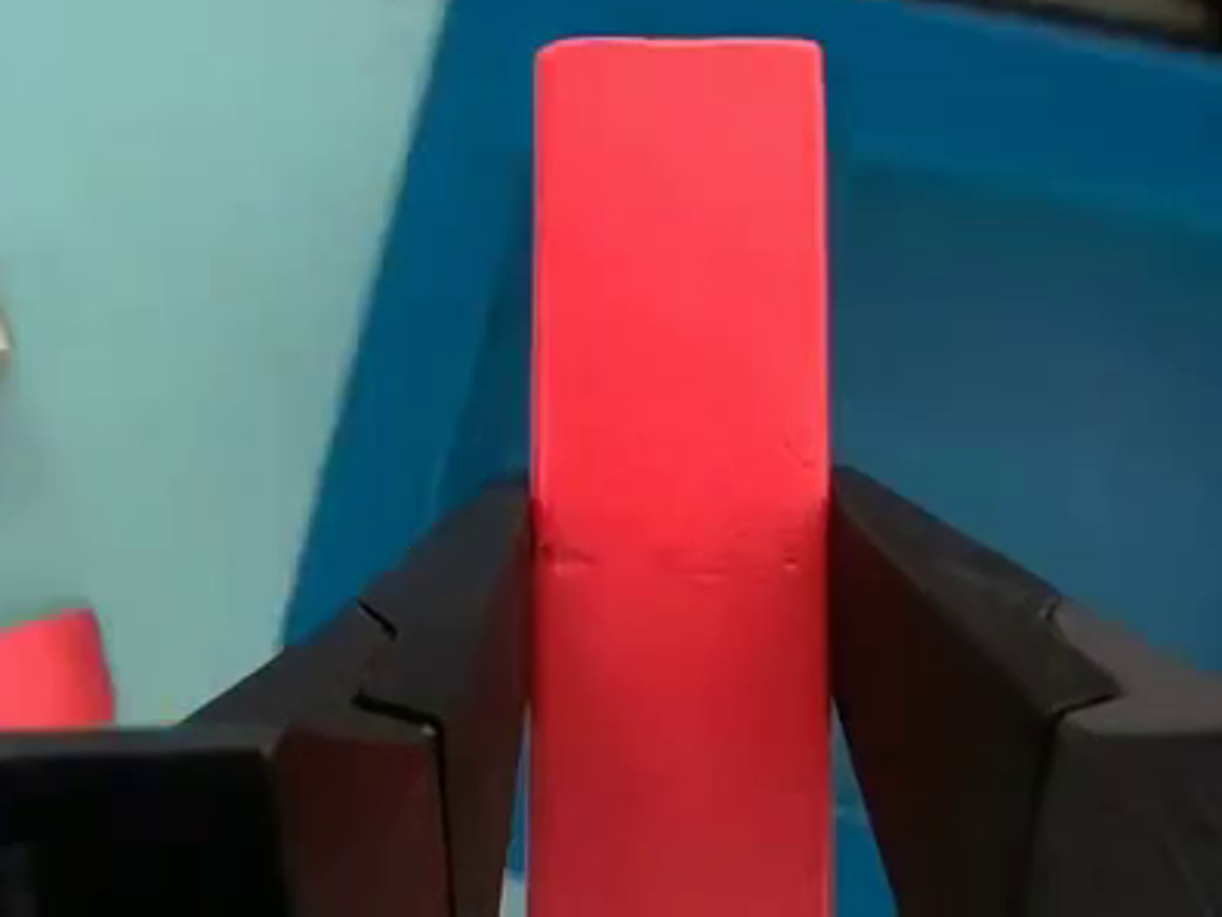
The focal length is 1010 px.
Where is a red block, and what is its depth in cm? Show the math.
Pixel: (677, 393)
Edges: (532, 477), (828, 477)
Size in the image = 828 - 532 = 296 px
Actual size ≈ 2.8 cm
Depth = focal length * actual size / size in the image = 1010 * 2.8 / 296 = 9.6 cm
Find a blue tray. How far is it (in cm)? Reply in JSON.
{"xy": [1161, 393], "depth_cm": 25.5}
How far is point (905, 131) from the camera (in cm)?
25.4
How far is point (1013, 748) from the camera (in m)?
0.065
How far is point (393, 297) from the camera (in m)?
0.216
